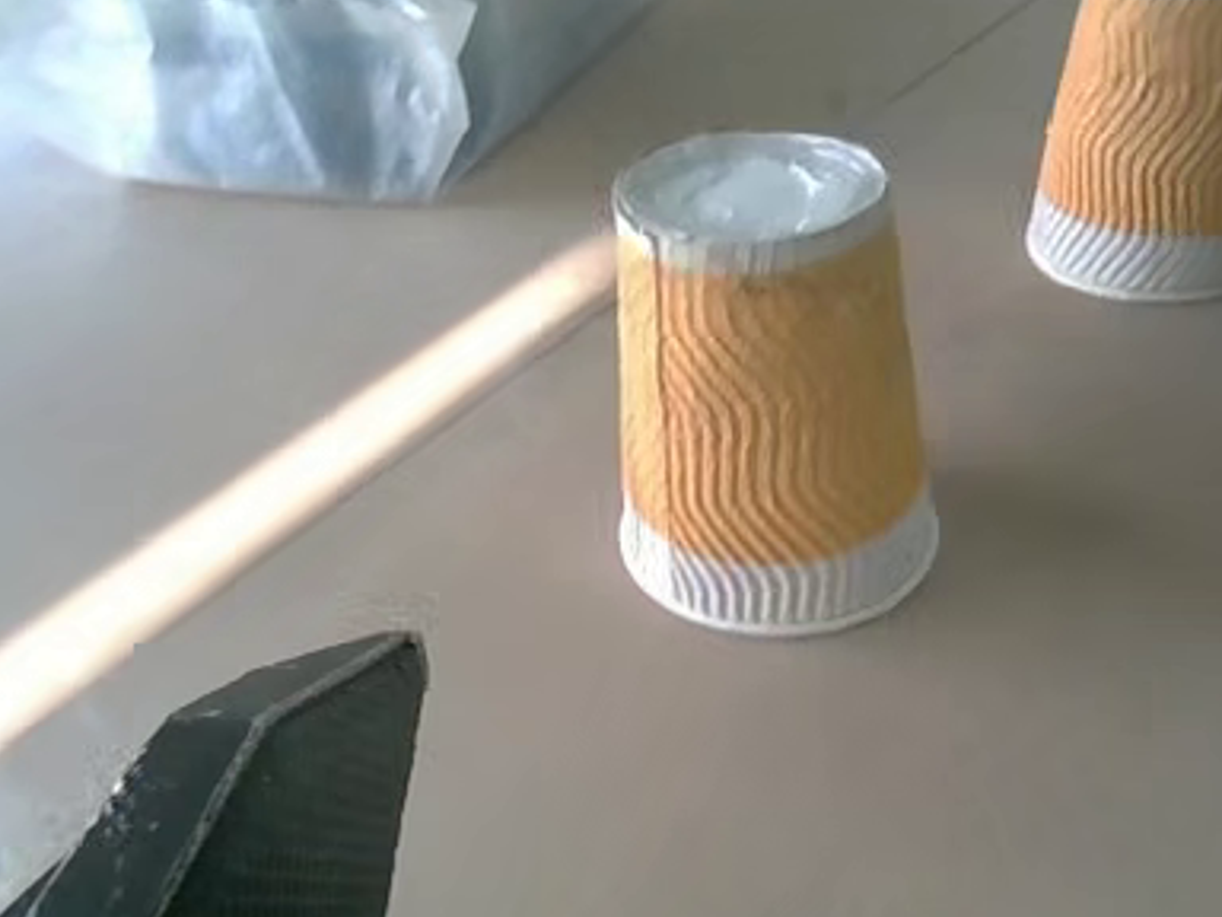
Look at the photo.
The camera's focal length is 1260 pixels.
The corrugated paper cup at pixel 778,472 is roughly 61 mm across.
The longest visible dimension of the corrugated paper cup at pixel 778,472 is 102 mm.
